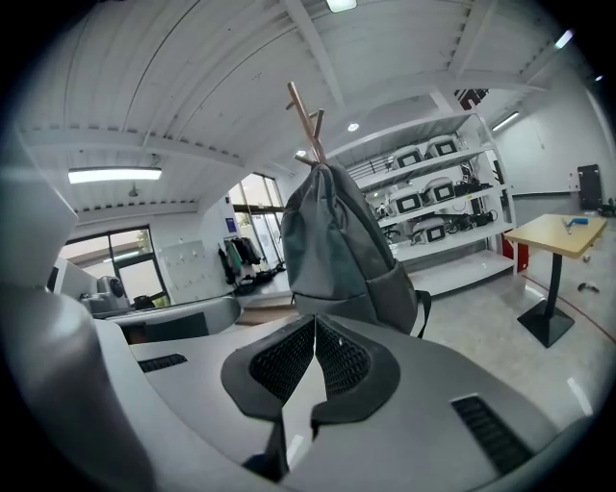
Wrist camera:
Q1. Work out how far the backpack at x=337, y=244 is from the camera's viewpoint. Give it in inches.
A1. approximately 8.8 inches

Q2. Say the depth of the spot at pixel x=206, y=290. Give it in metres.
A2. approximately 2.423 metres

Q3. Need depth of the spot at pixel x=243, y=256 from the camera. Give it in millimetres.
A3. approximately 3501 millimetres

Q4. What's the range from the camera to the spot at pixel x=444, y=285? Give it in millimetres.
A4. approximately 1161 millimetres

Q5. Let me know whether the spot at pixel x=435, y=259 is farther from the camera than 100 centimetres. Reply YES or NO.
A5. YES

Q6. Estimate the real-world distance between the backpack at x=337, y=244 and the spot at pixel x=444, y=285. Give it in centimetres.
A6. approximately 165.2 centimetres

